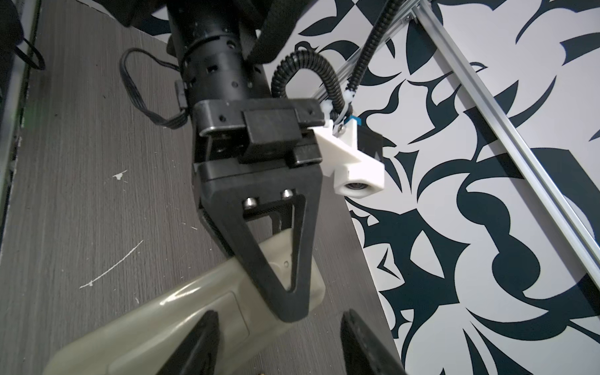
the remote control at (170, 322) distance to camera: 96 millimetres
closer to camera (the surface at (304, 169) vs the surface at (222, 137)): the surface at (222, 137)
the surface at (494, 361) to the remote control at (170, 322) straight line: 709 millimetres
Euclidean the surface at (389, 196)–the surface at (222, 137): 665 millimetres
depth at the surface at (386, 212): 693 millimetres
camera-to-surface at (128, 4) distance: 116 millimetres
